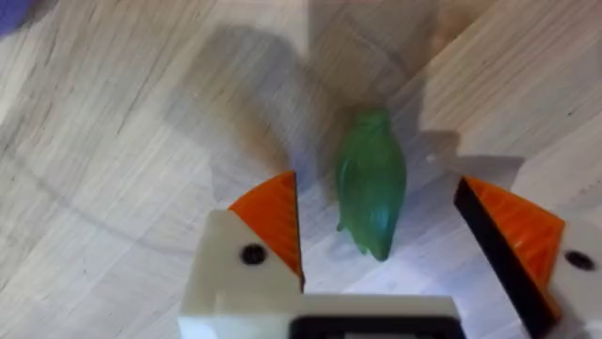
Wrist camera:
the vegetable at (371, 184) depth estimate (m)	0.180
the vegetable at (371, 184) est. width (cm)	3.9
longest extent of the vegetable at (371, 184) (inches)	3.4
